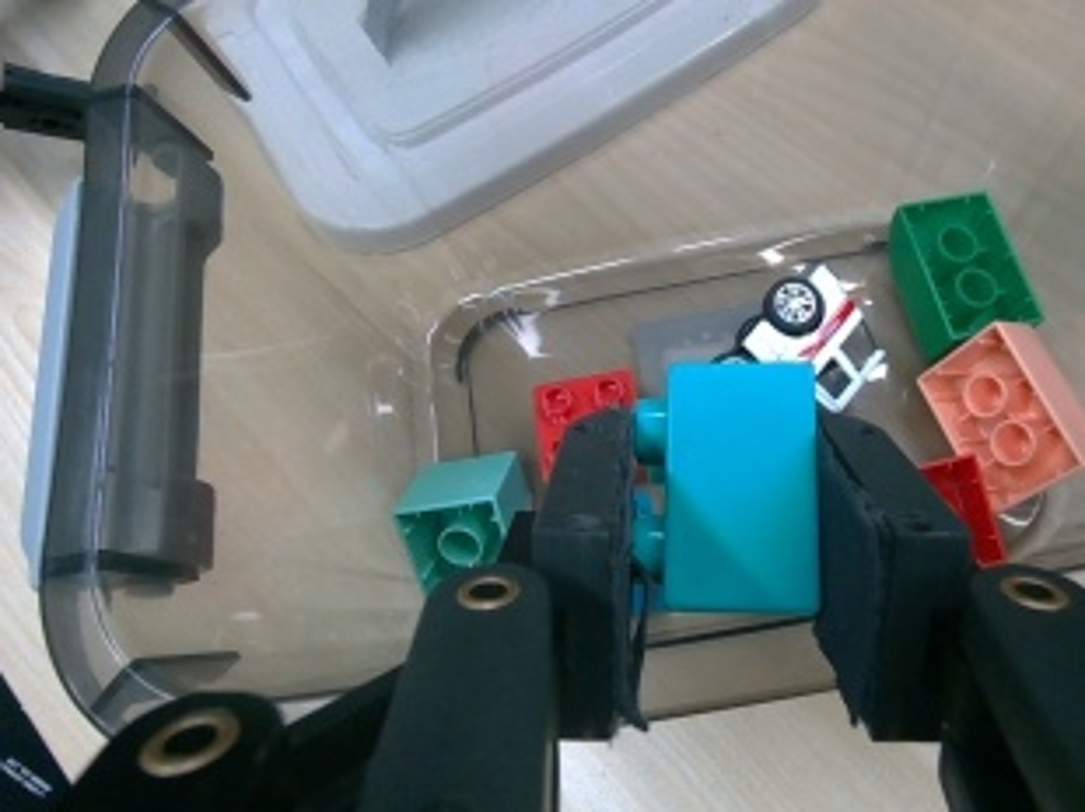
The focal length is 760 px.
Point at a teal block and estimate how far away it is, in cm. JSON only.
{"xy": [743, 477], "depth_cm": 9.4}
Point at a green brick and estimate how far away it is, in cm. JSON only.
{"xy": [960, 264], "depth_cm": 23.6}
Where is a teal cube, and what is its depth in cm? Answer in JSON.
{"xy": [460, 523], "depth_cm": 21.8}
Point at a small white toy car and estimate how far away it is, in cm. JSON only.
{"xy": [813, 316], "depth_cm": 21.3}
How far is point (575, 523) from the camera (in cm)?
7.5
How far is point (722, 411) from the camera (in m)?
0.096
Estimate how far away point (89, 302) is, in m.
0.137
